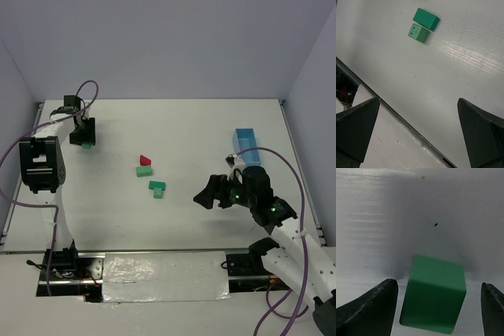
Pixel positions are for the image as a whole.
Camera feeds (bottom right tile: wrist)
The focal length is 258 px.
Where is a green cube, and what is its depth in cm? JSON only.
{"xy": [433, 303], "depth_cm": 12.9}
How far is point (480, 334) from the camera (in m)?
0.177
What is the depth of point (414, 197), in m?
0.137
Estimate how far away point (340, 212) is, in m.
0.140
